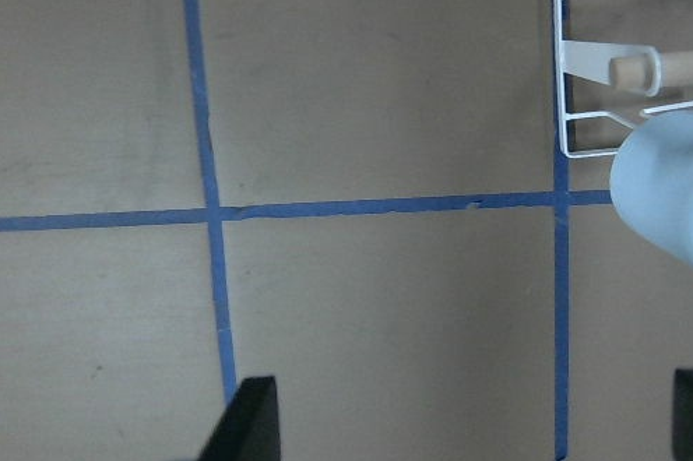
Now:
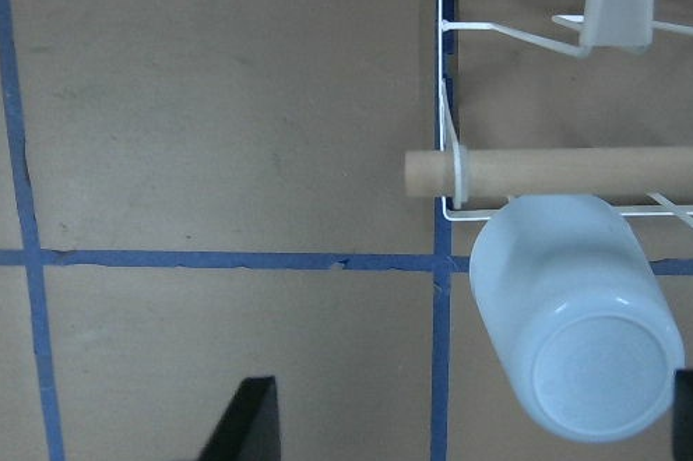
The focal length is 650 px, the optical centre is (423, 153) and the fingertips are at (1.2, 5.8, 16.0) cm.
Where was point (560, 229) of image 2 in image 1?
out of view
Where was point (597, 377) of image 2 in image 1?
out of view
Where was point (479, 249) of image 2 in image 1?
[622, 160]
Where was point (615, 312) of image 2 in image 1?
out of view
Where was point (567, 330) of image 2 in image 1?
out of view
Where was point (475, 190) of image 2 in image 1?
[669, 81]
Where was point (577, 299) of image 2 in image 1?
out of view
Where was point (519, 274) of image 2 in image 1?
[672, 163]
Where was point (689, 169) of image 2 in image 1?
out of view
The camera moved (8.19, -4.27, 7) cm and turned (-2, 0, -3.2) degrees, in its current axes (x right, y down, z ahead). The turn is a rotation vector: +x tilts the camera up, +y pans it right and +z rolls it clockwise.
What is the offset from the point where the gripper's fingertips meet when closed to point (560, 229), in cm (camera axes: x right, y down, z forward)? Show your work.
Same point in image 1: out of view, so can't triangulate
Depth ≈ 24.2 cm
Right of the camera = (x - centre x) · depth / focal length = (560 - 423) · 24.2 / 650 = 5.1 cm
Down from the camera = (y - centre y) · depth / focal length = (229 - 153) · 24.2 / 650 = 2.8 cm
Offset = (right, down, depth) - fingertips = (5.1, 2.8, 24.2) - (1.2, 5.8, 16.0) = (3.9, -3.0, 8.2) cm
Would the fingertips close on that exact spot? no
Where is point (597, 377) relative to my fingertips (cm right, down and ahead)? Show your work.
Same point in image 1: out of view, so can't triangulate
Depth ≈ 21.1 cm
Right of the camera = (x - centre x) · depth / focal length = (597 - 423) · 21.1 / 650 = 5.6 cm
Down from the camera = (y - centre y) · depth / focal length = (377 - 153) · 21.1 / 650 = 7.3 cm
Offset = (right, down, depth) - fingertips = (5.6, 7.3, 21.1) - (1.2, 5.8, 16.0) = (4.4, 1.5, 5.1) cm
Would the fingertips close on that exact spot? no
